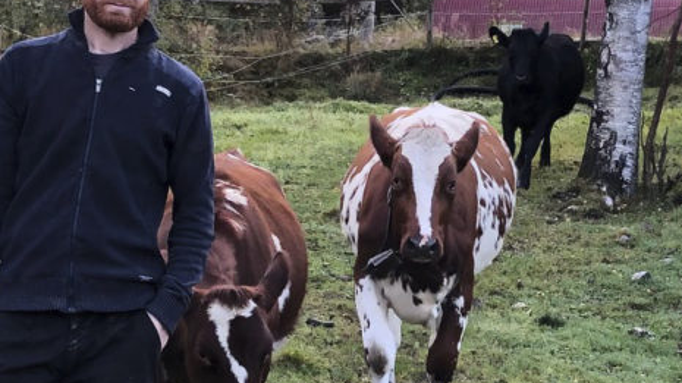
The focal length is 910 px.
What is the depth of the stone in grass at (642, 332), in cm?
590.6
